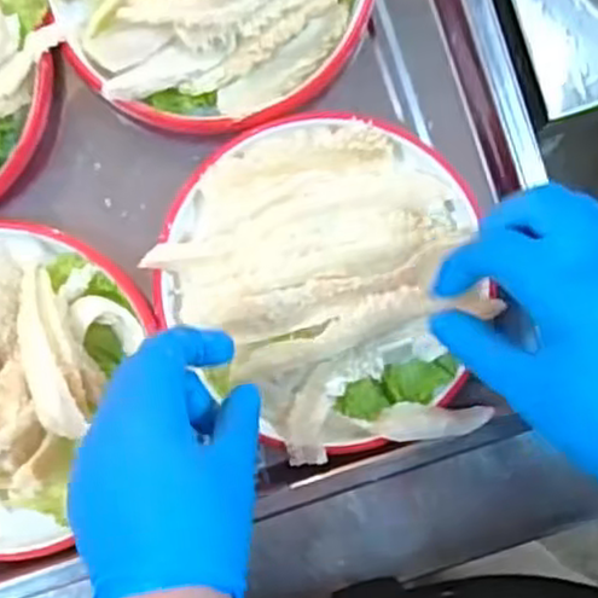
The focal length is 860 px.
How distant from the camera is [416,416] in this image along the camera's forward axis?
0.442 m

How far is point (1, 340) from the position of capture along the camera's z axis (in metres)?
0.438

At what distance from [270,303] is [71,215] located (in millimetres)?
121

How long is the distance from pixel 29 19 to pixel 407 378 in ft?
0.880

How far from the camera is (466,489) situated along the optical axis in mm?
468

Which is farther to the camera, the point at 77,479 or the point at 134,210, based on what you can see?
the point at 134,210

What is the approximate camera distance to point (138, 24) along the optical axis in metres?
0.449

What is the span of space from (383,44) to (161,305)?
18.5 centimetres

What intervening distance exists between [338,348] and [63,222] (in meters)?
0.163

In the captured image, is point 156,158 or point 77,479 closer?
point 77,479

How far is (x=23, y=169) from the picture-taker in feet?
1.500

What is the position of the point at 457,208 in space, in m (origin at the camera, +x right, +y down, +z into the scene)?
(0.082, -0.046, 0.458)

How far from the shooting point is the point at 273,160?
1.480 feet

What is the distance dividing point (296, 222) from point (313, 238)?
0.039ft

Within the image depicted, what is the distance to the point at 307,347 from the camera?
0.442 metres

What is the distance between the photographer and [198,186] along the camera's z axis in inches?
17.86

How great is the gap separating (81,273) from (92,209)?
0.044m

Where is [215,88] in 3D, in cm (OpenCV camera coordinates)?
(-4.4, -10.7, 45.5)

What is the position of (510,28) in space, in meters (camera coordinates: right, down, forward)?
(0.114, -0.145, 0.488)

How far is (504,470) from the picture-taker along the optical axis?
470mm
